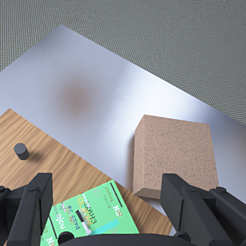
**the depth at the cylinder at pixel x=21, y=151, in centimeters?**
Close to 39.2 cm.

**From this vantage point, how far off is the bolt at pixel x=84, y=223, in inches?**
Somewhere near 14.3 in.

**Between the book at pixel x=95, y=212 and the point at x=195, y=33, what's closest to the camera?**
The book at pixel x=95, y=212 is the nearer one.

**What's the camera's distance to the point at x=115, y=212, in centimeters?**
I'd say 39.6 cm.

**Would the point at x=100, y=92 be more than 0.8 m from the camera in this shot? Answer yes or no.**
No.

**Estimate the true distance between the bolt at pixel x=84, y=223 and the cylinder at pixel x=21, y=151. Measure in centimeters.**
Best guess: 18.3 cm.

